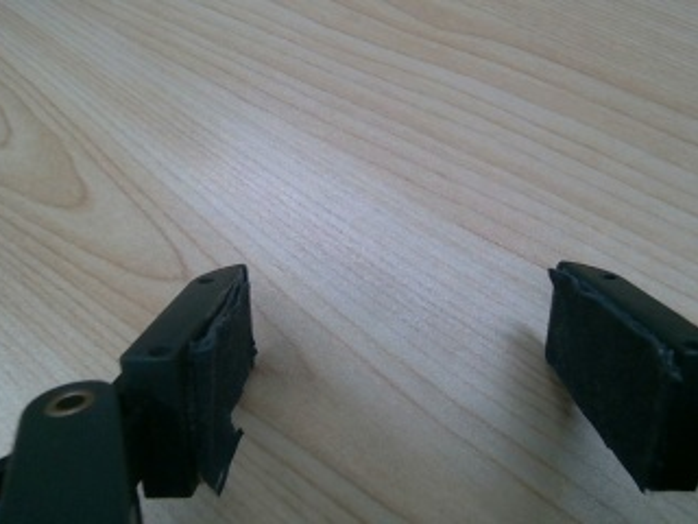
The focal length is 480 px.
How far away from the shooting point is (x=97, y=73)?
0.158 m

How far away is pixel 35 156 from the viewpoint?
13.9 cm

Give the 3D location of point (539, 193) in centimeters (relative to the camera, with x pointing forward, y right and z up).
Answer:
(12.8, 5.2, 1.9)

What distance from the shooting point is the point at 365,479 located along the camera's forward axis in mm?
93

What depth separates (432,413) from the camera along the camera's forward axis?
0.099 meters

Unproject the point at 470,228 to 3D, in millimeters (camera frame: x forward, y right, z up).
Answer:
(123, 32, 9)

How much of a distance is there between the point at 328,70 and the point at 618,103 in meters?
0.093

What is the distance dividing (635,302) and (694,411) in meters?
0.017

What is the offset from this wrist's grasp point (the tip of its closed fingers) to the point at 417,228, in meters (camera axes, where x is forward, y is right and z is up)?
(0.011, 0.006, 0.015)

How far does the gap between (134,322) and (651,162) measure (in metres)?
0.145

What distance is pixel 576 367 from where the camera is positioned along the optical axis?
0.266ft

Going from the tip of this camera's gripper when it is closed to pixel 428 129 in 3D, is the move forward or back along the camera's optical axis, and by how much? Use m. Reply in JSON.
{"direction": "forward", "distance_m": 0.029}

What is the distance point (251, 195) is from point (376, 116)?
0.151ft

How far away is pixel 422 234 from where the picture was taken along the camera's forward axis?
12.2cm

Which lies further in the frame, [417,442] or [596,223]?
[596,223]

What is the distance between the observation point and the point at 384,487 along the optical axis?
0.301ft

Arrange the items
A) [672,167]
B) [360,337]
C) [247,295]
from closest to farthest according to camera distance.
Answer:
[247,295] → [360,337] → [672,167]

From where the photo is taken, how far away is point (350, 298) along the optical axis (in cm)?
11.3

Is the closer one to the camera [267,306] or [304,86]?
[267,306]

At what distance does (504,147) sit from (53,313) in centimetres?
12.6

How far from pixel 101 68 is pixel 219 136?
0.178 feet

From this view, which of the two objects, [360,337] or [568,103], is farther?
[568,103]

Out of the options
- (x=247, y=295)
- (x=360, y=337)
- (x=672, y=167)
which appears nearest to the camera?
(x=247, y=295)

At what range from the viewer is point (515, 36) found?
0.535 feet

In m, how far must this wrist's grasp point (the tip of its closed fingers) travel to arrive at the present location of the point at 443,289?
0.011

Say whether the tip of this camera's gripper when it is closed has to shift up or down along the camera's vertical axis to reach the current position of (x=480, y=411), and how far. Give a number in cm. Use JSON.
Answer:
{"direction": "down", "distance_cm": 2.5}

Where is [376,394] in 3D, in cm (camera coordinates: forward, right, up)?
(10.1, 0.6, -2.8)
